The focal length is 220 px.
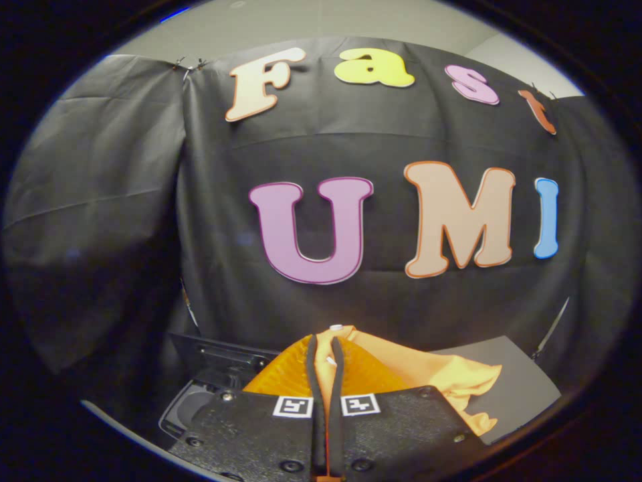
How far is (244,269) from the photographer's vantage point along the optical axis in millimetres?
589

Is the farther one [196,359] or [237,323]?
[237,323]

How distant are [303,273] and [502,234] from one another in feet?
1.772

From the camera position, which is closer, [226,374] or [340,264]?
[226,374]

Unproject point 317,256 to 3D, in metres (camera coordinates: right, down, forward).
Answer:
(-0.009, 0.042, 0.538)

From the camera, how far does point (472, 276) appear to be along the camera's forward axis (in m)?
0.461

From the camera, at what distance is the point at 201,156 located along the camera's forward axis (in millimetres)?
524

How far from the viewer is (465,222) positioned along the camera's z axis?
43.7 centimetres

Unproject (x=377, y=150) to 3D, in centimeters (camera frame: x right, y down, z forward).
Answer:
(12.7, -23.8, 45.0)

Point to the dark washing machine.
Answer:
(209, 375)

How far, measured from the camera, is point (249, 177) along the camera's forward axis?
20.69 inches

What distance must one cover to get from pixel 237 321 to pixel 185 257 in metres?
0.282

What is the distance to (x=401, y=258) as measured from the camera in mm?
489

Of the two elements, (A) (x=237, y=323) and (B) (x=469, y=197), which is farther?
(A) (x=237, y=323)

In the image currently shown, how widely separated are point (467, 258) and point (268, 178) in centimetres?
54.2

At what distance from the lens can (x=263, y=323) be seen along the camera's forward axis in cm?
60.7

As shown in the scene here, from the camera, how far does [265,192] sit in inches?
20.72

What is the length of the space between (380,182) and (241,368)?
53.8cm
